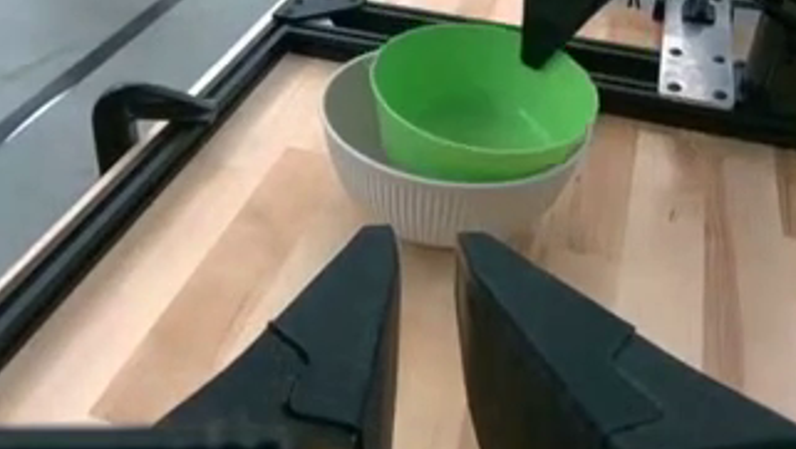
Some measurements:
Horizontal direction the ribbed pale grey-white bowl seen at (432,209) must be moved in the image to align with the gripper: left.
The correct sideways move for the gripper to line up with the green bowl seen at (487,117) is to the right.
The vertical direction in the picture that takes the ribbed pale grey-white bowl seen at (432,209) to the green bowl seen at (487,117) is up.
